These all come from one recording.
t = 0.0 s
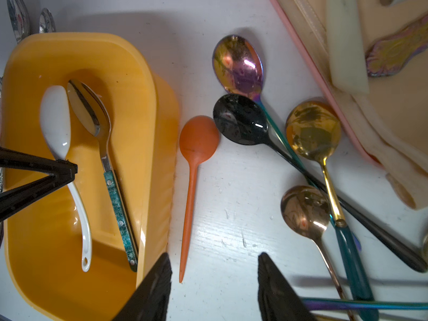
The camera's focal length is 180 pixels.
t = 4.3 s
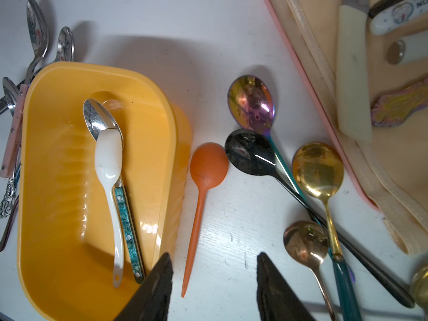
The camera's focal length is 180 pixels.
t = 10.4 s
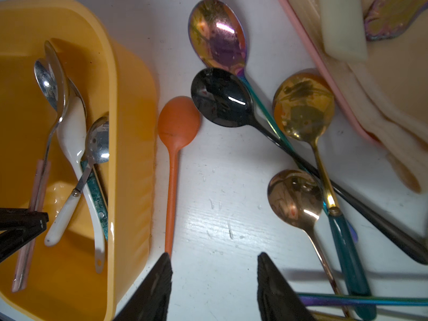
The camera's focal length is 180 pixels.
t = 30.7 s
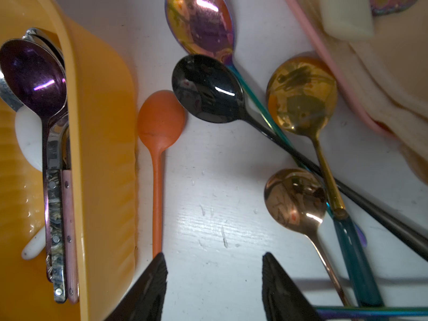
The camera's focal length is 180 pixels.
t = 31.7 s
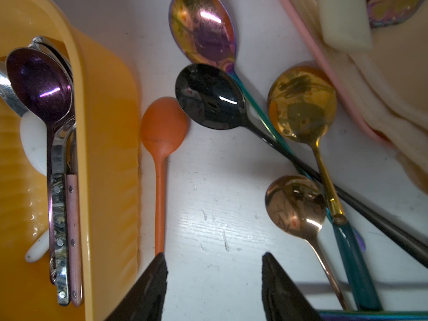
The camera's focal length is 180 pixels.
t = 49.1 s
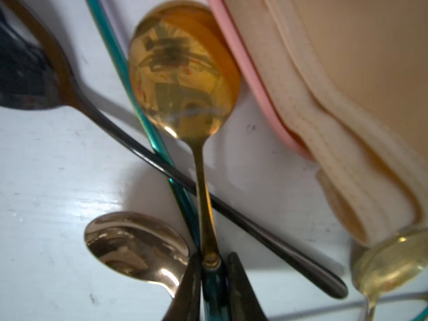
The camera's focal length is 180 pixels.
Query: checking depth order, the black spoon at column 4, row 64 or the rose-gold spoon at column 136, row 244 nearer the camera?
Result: black spoon
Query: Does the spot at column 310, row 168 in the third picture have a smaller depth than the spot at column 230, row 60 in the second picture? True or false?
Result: True
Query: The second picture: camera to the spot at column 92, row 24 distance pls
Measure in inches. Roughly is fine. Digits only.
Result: 9
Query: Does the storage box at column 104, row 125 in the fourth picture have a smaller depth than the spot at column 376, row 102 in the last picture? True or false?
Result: False
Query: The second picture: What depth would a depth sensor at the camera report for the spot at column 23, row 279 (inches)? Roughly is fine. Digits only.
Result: 7
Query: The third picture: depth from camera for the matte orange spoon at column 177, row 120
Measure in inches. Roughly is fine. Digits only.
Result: 6
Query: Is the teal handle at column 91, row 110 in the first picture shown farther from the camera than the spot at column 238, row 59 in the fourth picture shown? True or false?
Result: True
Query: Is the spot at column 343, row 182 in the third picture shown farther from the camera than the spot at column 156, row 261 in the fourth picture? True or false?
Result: True
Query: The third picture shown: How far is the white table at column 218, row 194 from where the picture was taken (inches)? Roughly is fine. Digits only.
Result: 7
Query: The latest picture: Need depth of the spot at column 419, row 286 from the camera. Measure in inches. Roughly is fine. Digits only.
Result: 4
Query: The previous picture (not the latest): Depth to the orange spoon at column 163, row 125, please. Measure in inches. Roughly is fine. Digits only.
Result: 5
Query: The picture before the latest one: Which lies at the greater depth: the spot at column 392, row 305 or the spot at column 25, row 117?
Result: spot at column 25, row 117
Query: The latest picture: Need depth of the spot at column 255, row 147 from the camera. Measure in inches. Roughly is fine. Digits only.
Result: 3
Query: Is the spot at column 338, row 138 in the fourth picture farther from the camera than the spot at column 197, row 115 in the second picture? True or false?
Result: False
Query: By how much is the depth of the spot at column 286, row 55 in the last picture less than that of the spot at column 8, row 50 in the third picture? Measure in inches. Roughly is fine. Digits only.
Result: 4
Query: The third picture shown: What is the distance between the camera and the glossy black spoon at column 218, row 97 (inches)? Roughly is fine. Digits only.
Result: 5
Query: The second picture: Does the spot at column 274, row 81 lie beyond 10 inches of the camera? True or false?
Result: False
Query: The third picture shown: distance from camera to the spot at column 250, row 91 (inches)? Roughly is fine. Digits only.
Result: 6
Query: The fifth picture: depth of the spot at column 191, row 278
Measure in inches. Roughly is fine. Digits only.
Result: 7
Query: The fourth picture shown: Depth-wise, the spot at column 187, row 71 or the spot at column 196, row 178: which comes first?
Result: spot at column 187, row 71
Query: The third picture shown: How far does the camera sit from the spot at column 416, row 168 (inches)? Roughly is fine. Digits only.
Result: 4
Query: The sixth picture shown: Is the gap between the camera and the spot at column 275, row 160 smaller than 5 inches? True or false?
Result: True
